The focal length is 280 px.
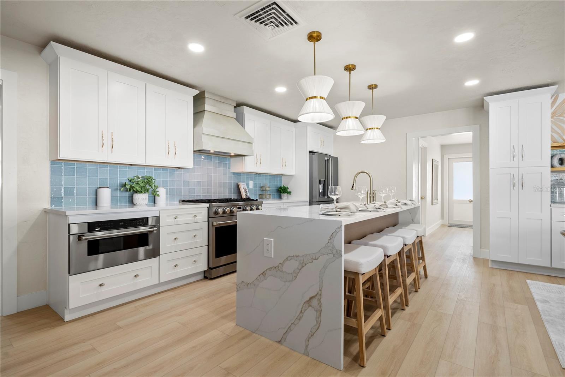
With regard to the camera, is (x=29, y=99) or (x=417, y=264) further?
(x=417, y=264)

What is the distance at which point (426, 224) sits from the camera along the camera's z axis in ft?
21.4

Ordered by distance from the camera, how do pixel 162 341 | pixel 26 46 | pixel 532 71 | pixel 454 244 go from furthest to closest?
pixel 454 244 → pixel 532 71 → pixel 26 46 → pixel 162 341

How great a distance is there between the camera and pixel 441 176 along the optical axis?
27.1 ft

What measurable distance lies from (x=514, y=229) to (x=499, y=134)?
4.27ft

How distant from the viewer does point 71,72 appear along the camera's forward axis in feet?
8.36

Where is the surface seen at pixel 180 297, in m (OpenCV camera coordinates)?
(-1.04, 1.11, 2.86)

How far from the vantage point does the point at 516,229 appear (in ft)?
12.4

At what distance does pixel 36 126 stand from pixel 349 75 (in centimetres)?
320

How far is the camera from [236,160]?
4414 millimetres

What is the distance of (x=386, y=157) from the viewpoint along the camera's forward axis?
5.39 m

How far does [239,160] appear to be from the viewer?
4.36 meters

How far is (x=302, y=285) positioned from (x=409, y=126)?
430 cm

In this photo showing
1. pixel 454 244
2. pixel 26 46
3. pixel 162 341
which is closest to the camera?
pixel 162 341

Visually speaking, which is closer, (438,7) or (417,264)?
(438,7)

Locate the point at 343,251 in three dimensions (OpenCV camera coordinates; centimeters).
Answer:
(38, 39, 175)

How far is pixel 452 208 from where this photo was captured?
27.1ft

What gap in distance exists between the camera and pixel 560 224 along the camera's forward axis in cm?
351

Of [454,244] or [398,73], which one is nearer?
[398,73]

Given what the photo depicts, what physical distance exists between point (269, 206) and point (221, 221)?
1105mm

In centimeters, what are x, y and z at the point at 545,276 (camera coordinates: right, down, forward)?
(332, 112, 355)

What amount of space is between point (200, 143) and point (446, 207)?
7662 mm

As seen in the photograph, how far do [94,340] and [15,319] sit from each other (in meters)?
0.92
